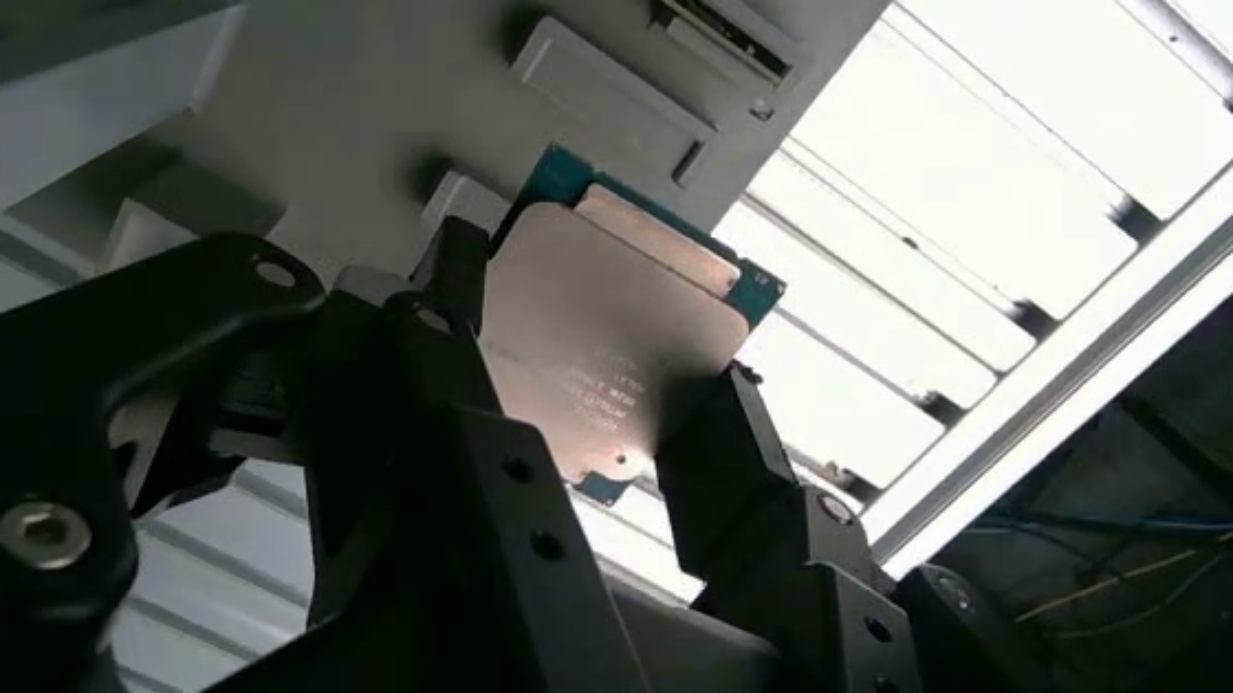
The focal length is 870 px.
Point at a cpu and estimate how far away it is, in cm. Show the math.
Pixel: (635, 322)
Edge pixels: (487, 264), (687, 388)
Apparent size = √((687 - 487)² + (388 - 264)²) = 235 px
Actual size ≈ 3.9 cm
Depth = focal length × actual size / apparent size = 870 × 3.9 / 235 = 14.4 cm
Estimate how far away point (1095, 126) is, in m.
0.25
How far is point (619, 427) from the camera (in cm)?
14.7
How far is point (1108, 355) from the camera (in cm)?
27.9
